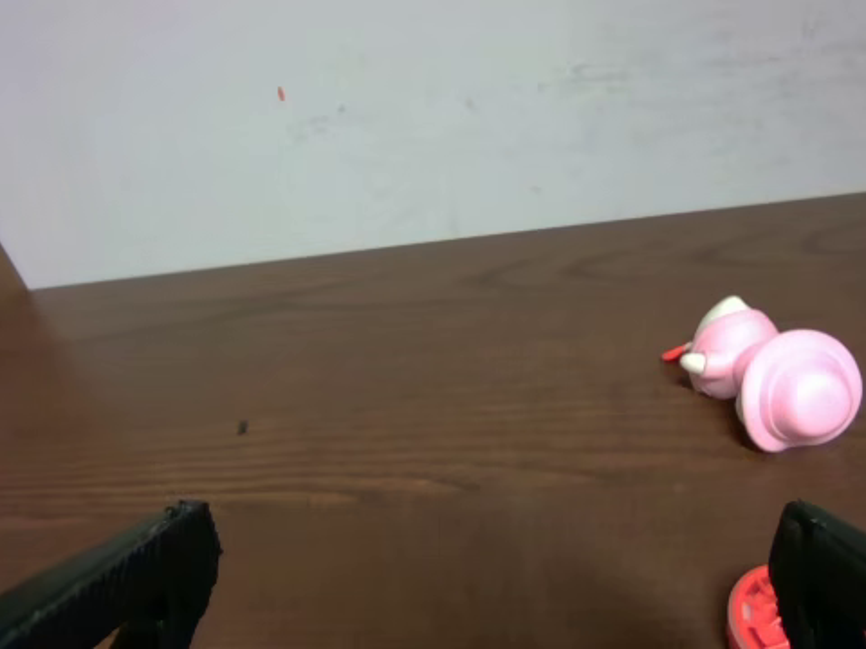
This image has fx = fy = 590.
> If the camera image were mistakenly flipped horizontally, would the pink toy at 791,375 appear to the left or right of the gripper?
left
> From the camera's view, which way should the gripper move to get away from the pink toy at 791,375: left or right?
left
